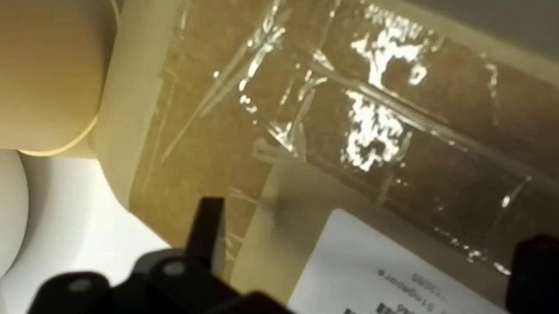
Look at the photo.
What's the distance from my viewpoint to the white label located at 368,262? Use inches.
About 6.2 inches.
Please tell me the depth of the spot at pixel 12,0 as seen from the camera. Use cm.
I'd estimate 18.3 centimeters.
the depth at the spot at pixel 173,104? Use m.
The depth is 0.188 meters.
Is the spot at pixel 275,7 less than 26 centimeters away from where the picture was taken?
yep
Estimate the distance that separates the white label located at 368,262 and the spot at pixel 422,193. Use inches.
About 1.1 inches.
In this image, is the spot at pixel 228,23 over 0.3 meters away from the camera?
nope
